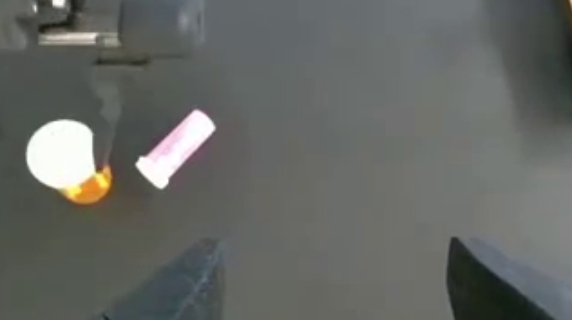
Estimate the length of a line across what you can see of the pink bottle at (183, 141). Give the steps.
Physical size ~ 6.8 cm
Edge pixels: (146, 178), (209, 116)
Size in the image = sqrt((209 - 146)**2 + (178 - 116)**2) = 88 px
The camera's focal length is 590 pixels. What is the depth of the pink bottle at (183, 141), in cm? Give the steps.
Depth = focal length * physical size / size in the image = 590 * 6.8 / 88 = 45.6 cm
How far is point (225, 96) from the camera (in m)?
0.48
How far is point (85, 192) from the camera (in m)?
0.43
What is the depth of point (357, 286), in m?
0.44
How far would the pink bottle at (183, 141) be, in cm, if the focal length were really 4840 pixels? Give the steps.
Depth = focal length * physical size / size in the image = 4840 * 6.8 / 88 = 374.0 cm
